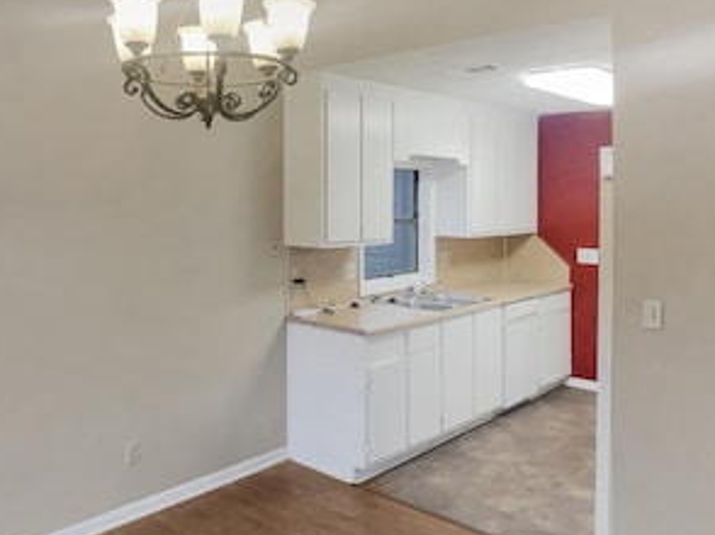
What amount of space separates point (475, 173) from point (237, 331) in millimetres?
2543

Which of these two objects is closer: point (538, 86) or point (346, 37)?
point (346, 37)

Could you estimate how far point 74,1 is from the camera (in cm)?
325

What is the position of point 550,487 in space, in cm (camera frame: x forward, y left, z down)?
(424, -108, 128)

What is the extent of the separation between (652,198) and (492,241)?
3.84 m

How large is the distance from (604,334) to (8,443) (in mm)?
2664

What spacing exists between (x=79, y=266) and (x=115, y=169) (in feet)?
1.72

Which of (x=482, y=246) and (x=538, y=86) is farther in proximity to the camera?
(x=482, y=246)

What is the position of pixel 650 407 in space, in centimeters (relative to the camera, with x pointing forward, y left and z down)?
(299, -113, 56)

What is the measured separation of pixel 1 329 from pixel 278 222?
1.87 m

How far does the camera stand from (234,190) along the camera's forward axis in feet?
13.5

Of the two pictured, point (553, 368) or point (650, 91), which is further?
point (553, 368)

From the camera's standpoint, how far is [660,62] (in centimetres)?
294

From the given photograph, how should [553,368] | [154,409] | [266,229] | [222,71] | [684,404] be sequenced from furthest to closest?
[553,368], [266,229], [154,409], [684,404], [222,71]

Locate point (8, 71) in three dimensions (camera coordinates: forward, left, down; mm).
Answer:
(3012, 1531, -852)

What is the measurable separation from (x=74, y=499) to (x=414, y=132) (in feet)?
10.6

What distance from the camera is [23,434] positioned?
10.1 feet

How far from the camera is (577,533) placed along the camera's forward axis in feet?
12.0

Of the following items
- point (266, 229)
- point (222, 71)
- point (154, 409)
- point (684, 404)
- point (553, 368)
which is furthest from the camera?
point (553, 368)

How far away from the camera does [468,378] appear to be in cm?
506

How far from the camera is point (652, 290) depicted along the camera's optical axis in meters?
2.99

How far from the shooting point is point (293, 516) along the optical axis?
12.2 feet

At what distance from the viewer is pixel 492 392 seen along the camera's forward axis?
5362mm
